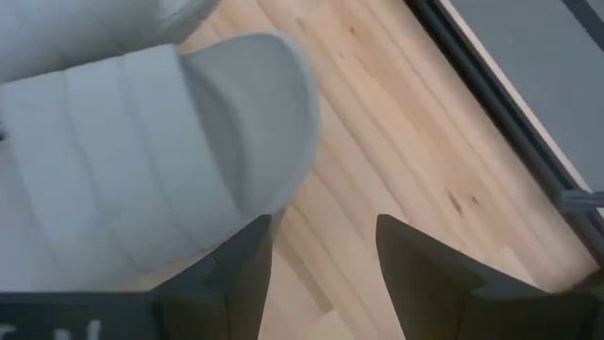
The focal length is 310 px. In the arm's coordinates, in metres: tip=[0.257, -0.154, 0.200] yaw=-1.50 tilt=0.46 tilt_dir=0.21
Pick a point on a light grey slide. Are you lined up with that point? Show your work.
Light grey slide: at (158, 147)
Where the gripper would land: (323, 208)
Offset right in the picture ≈ -0.068 m
Offset up in the picture ≈ 0.029 m
Picture right, in the arm's axes = (cos(yaw), sin(yaw)) = (cos(-1.50), sin(-1.50)) = (0.071, -0.997)
Picture up, in the arm's axes = (-sin(yaw), cos(yaw)) = (0.997, 0.071)
Move = offset right · picture right + offset up · picture up = -0.068 · (0.071, -0.997) + 0.029 · (0.997, 0.071) = (0.024, 0.070) m
New position = tip + move = (0.257, -0.154) + (0.024, 0.070) = (0.281, -0.084) m
Length of the move = √(0.024² + 0.070²) = 0.074 m
Lined up (within 0.02 m)? 0.074 ≥ 0.02, so no
